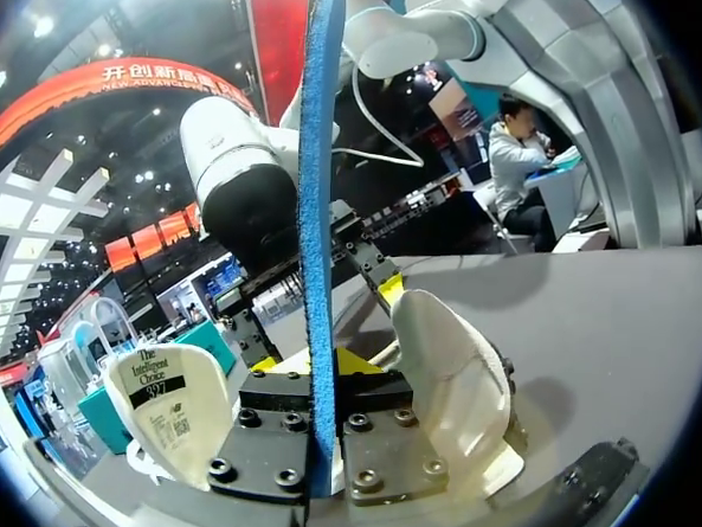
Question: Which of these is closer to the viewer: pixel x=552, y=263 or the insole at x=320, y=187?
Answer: insole at x=320, y=187

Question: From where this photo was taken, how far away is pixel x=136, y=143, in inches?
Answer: 122.3

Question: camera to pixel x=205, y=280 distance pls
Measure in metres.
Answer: 5.040

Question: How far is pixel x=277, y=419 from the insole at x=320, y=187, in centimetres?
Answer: 7.3

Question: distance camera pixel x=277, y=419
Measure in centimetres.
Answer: 6.7

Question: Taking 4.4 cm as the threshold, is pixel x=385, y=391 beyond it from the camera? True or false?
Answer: true

